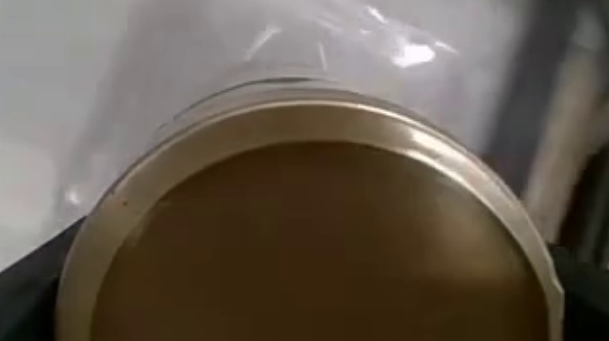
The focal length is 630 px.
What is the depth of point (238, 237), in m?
0.075
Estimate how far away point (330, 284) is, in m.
0.075
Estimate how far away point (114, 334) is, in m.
0.075
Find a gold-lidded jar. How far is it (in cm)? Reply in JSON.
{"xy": [311, 295], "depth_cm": 7.5}
